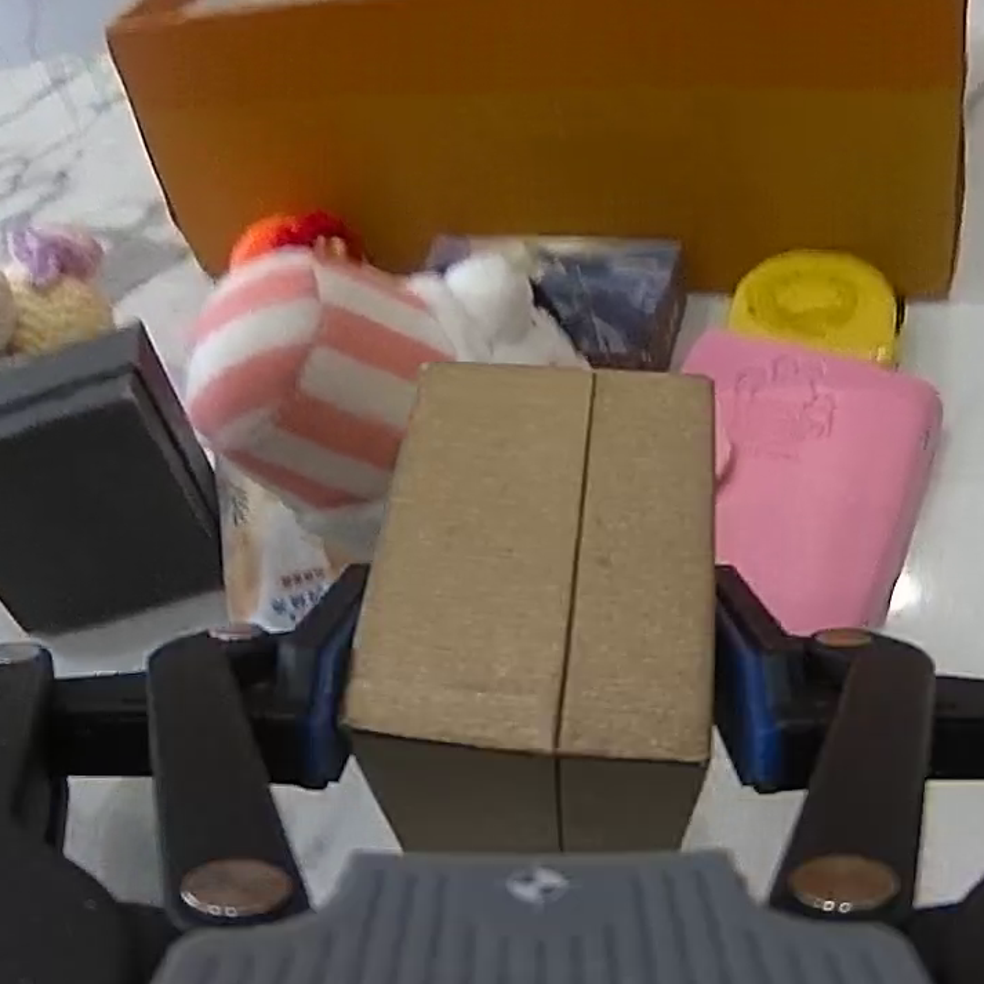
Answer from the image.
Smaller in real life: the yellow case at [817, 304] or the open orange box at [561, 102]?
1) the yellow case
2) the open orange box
1
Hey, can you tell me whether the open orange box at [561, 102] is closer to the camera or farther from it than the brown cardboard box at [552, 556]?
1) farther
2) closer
1
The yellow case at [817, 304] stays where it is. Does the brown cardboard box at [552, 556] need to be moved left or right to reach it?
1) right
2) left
1
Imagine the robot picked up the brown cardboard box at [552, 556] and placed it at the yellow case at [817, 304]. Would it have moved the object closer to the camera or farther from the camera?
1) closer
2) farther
2
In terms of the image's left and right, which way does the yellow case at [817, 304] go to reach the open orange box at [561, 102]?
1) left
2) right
1
